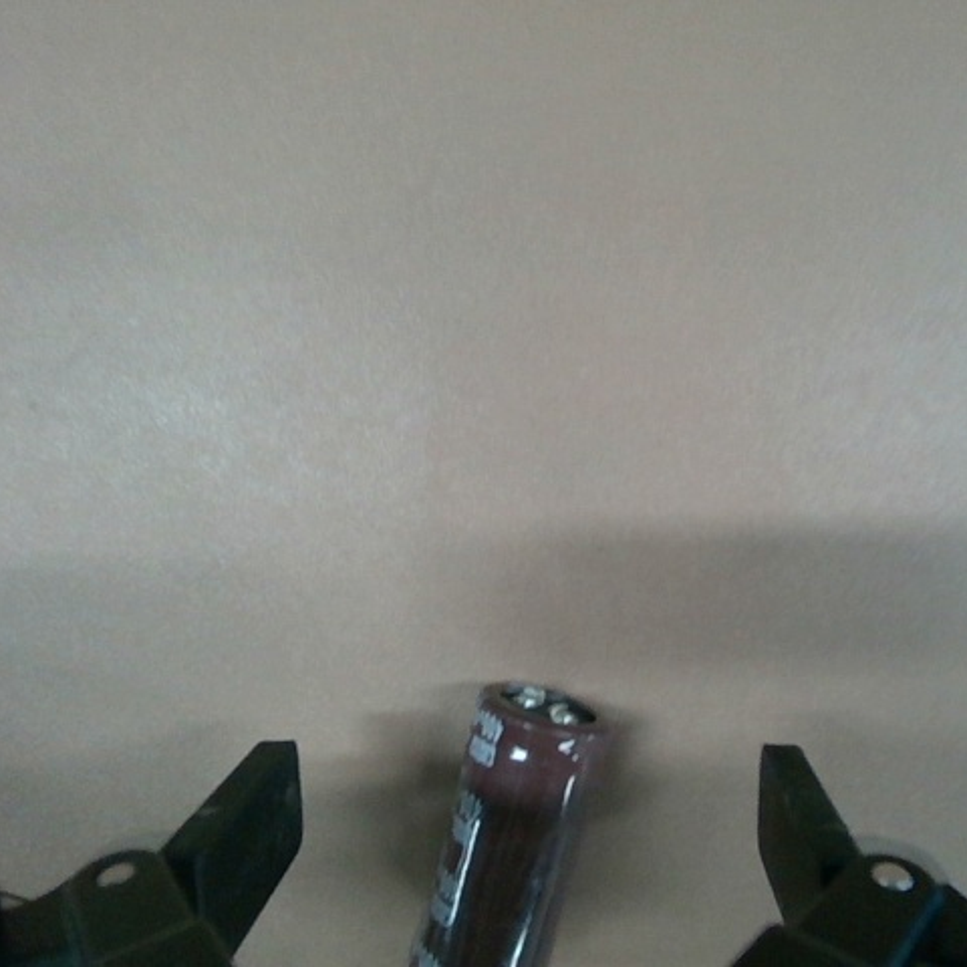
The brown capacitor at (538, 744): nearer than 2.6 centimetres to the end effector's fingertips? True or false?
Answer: True.
